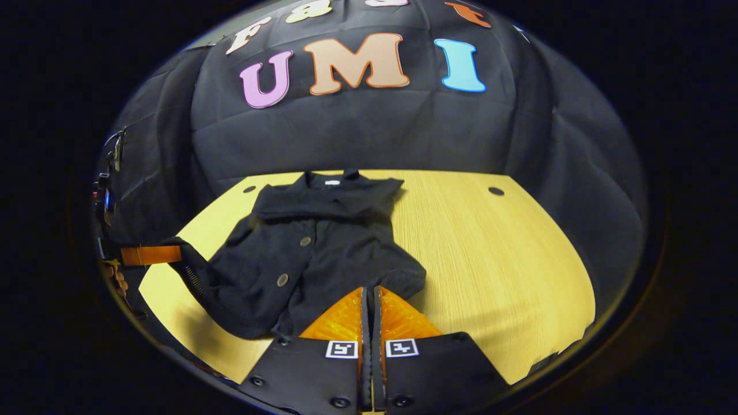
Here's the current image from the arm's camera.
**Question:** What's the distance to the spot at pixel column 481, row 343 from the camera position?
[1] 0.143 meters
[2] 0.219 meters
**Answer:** 1

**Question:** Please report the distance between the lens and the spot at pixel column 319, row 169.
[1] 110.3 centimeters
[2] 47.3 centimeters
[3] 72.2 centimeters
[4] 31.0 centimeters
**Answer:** 3

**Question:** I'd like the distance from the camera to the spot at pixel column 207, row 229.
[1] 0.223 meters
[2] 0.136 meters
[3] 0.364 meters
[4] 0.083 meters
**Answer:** 3

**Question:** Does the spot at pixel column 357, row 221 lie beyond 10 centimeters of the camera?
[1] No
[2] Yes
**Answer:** 2

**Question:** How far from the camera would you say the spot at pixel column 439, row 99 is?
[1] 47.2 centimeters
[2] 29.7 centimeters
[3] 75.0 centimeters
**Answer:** 1

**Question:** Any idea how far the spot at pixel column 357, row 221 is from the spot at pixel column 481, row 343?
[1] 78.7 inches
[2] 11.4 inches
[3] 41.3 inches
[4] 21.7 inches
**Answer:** 2

